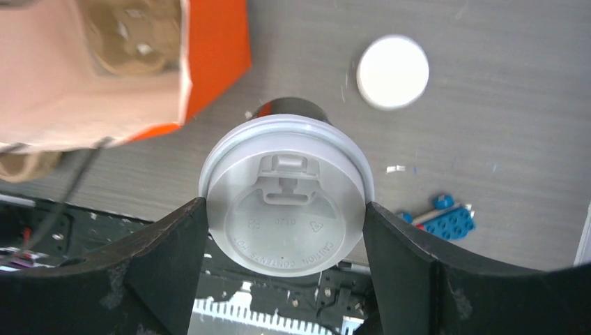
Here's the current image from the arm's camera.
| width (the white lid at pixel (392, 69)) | 9 centimetres |
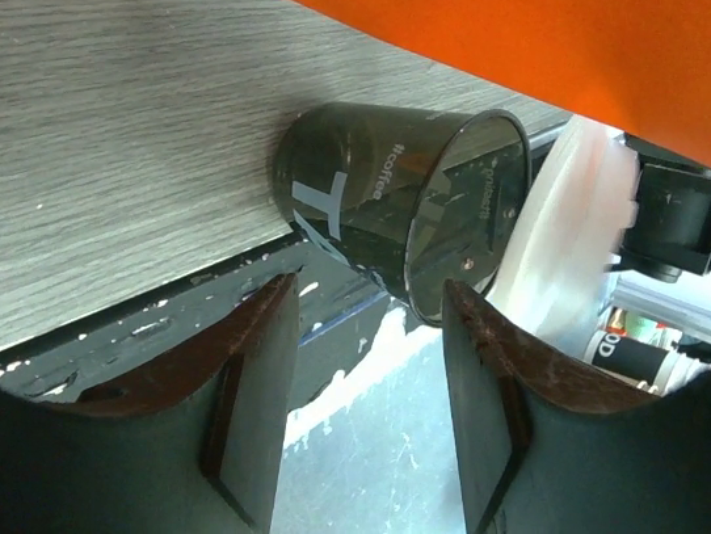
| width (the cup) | 7 centimetres |
